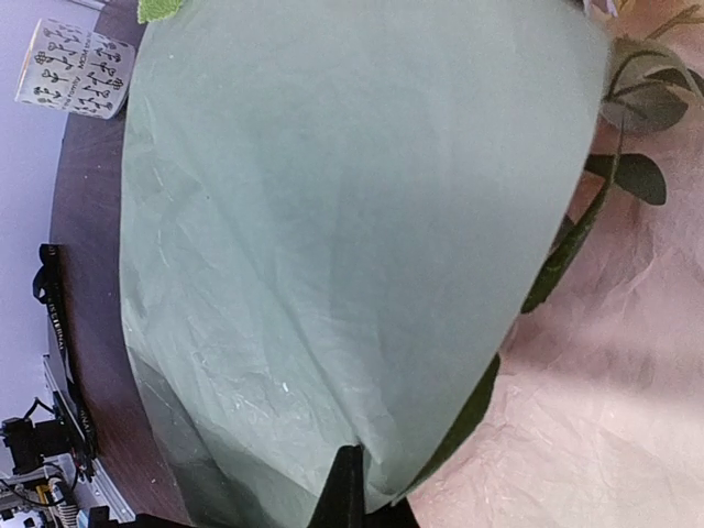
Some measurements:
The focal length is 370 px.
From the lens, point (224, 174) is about 15.5 centimeters away.
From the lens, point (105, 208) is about 33.1 centimeters away.
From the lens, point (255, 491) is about 18.0 centimeters away.
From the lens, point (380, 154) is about 11.8 centimeters away.
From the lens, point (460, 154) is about 10.3 centimeters away.
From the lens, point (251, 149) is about 14.7 centimeters away.
